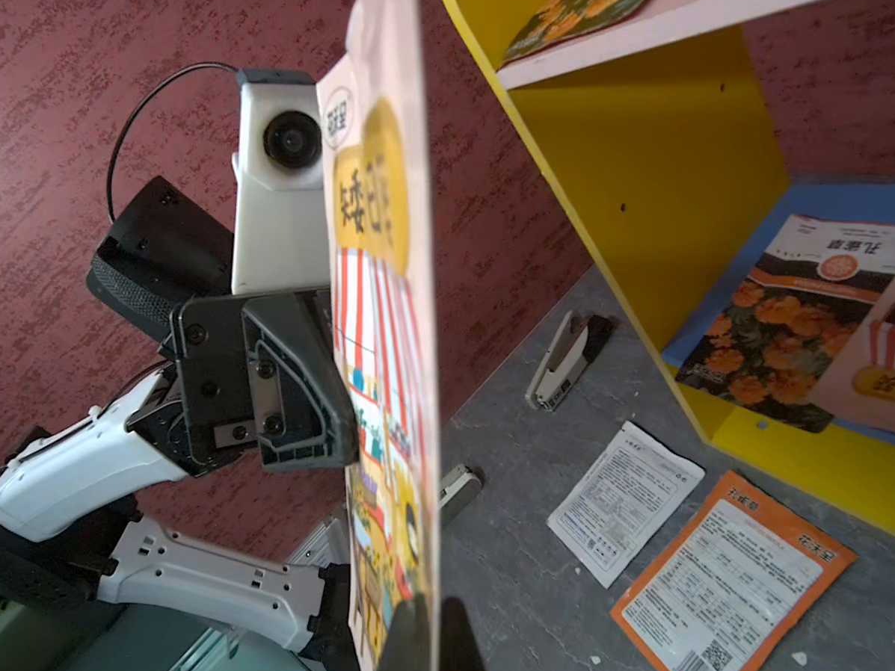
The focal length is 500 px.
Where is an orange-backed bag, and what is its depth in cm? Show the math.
Position in the image: (748, 566)
Edges: (656, 667), (793, 513)
Size in pixels = √((793 - 656)² + (667 - 513)²) = 206 px
Real size ≈ 16.9 cm
Depth = focal length × real size / size in pixels = 500 × 16.9 / 206 = 41.0 cm
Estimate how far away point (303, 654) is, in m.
0.488
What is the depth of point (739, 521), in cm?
45.0
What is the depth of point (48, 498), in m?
0.378
